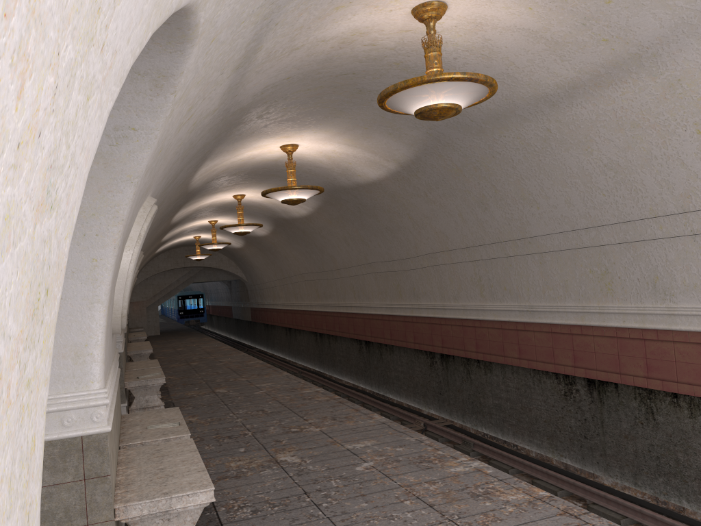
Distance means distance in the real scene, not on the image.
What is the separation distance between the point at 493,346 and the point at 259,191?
6690mm

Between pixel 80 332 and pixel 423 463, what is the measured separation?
135 inches

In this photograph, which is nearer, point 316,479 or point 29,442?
point 29,442

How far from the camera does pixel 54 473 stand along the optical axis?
140 inches

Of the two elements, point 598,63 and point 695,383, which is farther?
point 695,383

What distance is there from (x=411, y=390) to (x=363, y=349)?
2755mm

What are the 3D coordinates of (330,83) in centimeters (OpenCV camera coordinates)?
(-22, -201, 679)

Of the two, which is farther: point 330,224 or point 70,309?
point 330,224

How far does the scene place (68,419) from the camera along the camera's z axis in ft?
11.8

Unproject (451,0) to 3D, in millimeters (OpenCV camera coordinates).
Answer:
(836, -2173, 5026)

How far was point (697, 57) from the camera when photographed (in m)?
4.90

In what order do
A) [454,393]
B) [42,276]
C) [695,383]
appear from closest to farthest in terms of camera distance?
[42,276] < [695,383] < [454,393]

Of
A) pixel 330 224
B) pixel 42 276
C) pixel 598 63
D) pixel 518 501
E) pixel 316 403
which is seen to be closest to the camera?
pixel 42 276

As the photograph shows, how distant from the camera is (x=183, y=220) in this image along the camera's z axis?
52.9ft

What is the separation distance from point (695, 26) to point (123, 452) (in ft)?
18.6

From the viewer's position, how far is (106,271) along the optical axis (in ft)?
11.9

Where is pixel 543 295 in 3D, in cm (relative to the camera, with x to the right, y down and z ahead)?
(269, 45, 844)

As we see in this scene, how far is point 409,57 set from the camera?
6215 mm

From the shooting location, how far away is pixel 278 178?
12.4 meters

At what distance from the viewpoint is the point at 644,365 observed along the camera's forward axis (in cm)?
688

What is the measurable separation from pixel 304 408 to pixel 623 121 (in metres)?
5.57

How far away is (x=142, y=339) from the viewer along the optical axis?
2077cm

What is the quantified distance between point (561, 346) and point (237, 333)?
27695mm
